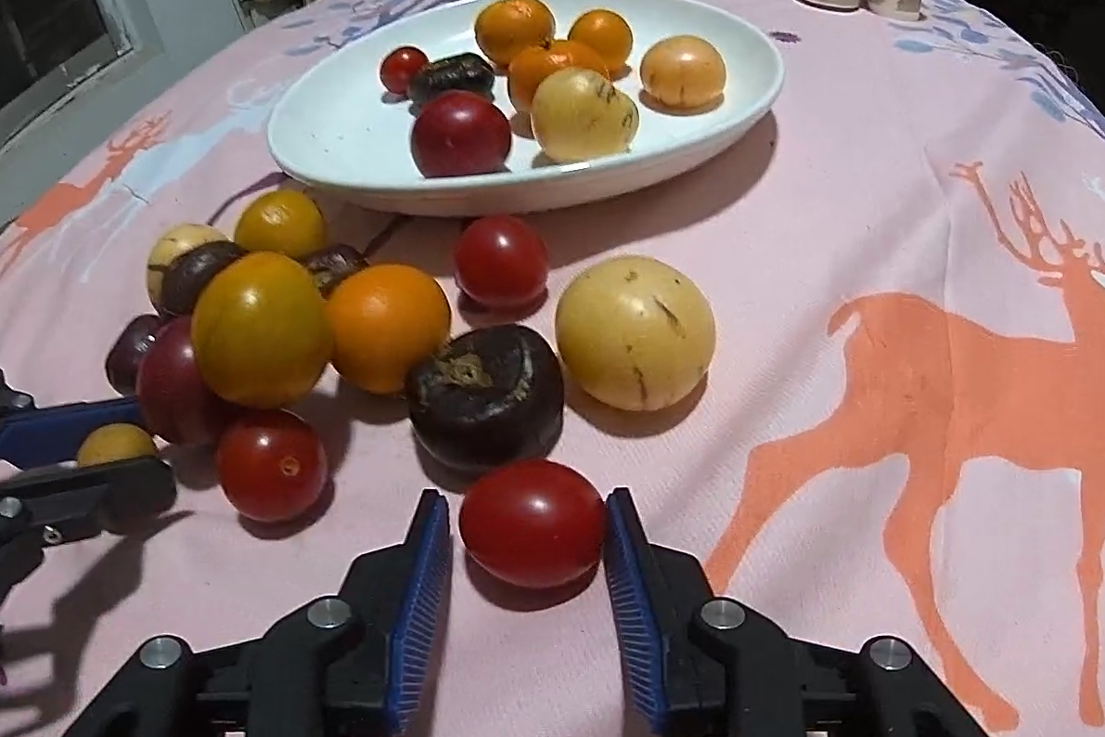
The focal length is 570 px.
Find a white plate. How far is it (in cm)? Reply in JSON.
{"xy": [336, 134], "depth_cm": 27.3}
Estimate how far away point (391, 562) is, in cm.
9.4
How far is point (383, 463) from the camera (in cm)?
15.0
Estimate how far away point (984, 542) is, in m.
0.106
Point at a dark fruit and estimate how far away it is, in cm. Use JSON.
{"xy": [485, 402], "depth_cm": 13.3}
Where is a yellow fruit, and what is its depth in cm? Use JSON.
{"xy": [635, 330], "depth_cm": 13.3}
